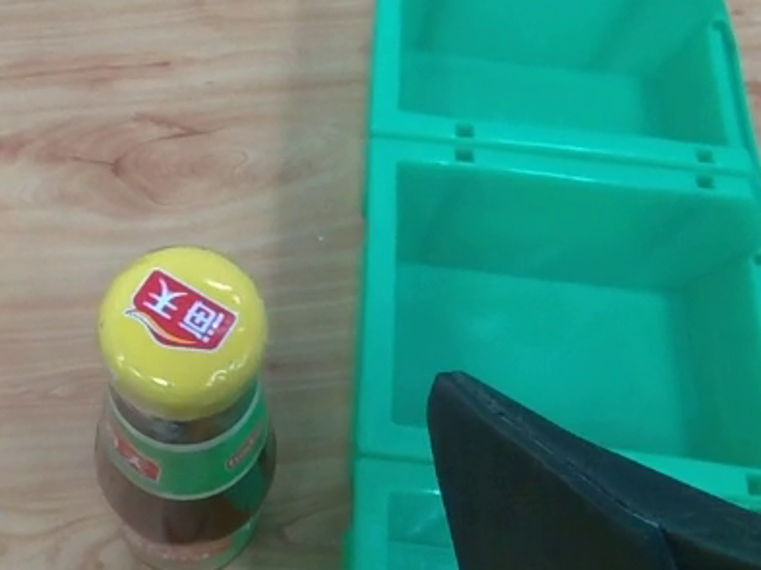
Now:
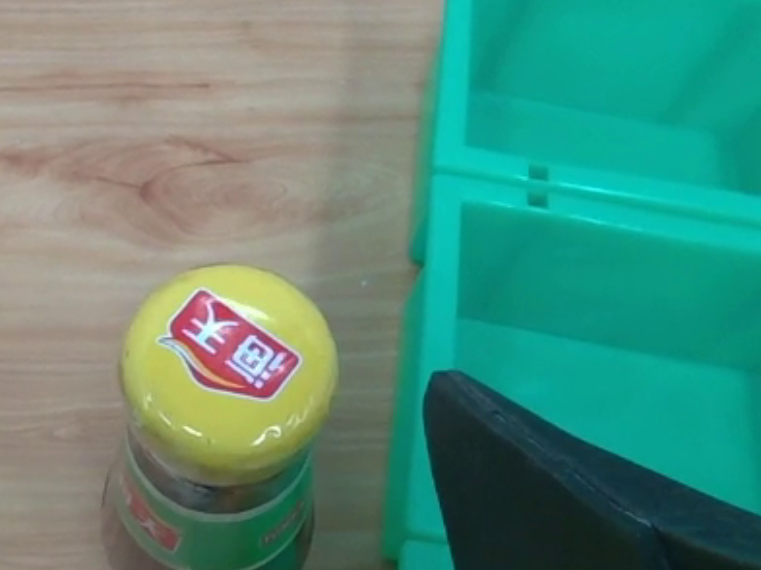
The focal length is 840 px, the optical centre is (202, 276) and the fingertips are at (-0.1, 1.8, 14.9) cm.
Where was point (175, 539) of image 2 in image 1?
[156, 470]
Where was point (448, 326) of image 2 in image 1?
[389, 274]
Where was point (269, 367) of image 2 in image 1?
[213, 325]
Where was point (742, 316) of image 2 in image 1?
[655, 246]
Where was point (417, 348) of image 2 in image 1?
[365, 294]
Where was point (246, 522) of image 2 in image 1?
[212, 450]
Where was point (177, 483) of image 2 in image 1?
[152, 423]
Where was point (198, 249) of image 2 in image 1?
[169, 217]
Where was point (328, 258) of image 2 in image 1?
[286, 218]
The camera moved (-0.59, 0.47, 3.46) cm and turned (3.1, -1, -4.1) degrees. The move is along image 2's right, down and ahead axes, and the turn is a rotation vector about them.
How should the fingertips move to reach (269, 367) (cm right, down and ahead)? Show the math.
Match in image 1: (213, 325)
Lens distortion: small
Without the rotation = (213, 325) rotated by (-3.1, 1, 4.1) degrees = (223, 372)
Parallax in x = 223 - 269 = -46 px
Pixels from centre = 223 - 202 = 21 px
Depth = (focal length · move right - pixels from centre · move ahead) / parallax = (840 · (-0.59) - 21 · 3.46) / (-46) = (-495.6 - 72.66) / (-46) = -568.26 / (-46) = 12.4 cm
Right of the camera = (x - centre x) · depth / focal length = (269 - 202) · 12.4 / 840 = 1.0 cm
Down from the camera = (y - centre y) · depth / focal length = (367 - 276) · 12.4 / 840 = 1.3 cm
From the fingertips = (right, down, depth) - fingertips = (1.0, 1.3, 12.4) - (-0.1, 1.8, 14.9) = (1.1, -0.5, -2.5) cm
Between the fingers? no
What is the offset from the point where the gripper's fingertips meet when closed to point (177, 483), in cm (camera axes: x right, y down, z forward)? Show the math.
Match in image 1: (152, 423)
Lens distortion: small
Without the rotation = (152, 423) rotated by (-3.1, 1, 4.1) degrees = (154, 467)
Parallax in x = 154 - 177 = -23 px
Pixels from centre = 154 - 202 = -48 px
Depth = (focal length · move right - pixels from centre · move ahead) / parallax = (840 · (-0.59) - (-48) · 3.46) / (-23) = (-495.6 - (-166.08)) / (-23) = -329.52 / (-23) = 14.3 cm
Right of the camera = (x - centre x) · depth / focal length = (177 - 202) · 14.3 / 840 = -0.4 cm
Down from the camera = (y - centre y) · depth / focal length = (483 - 276) · 14.3 / 840 = 3.5 cm
From the fingertips = (right, down, depth) - fingertips = (-0.4, 3.5, 14.3) - (-0.1, 1.8, 14.9) = (-0.3, 1.7, -0.6) cm
Between the fingers? yes
